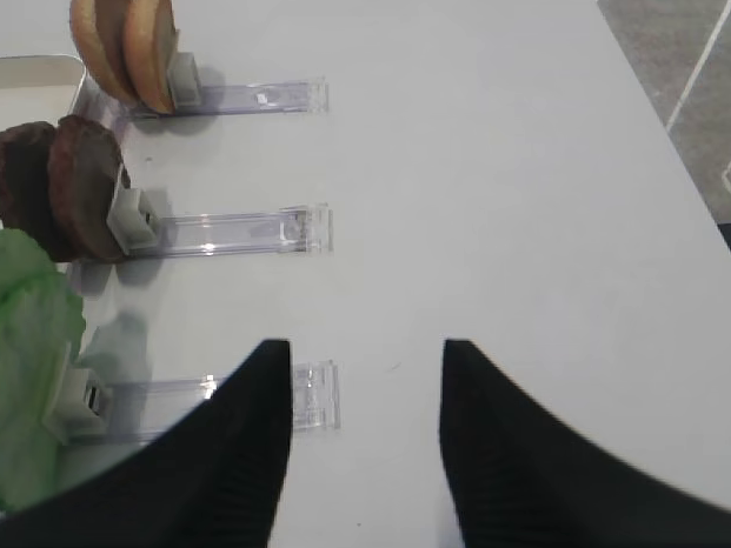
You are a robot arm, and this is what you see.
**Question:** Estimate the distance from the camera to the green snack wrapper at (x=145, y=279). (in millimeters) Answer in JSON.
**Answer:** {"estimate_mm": null}

**Question:** depth of the spot at (x=452, y=315)
(in millimeters) Answer in JSON.
**Answer:** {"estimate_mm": 369}

**Question:** Let me know the depth of the meat patties at (x=58, y=188). (in millimeters) Answer in JSON.
**Answer:** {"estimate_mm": 320}

**Question:** How far would I have to move to get from the lettuce at (x=28, y=359) to the spot at (x=519, y=349) in a straight line in millimeters? Answer in JSON.
**Answer:** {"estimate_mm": 265}

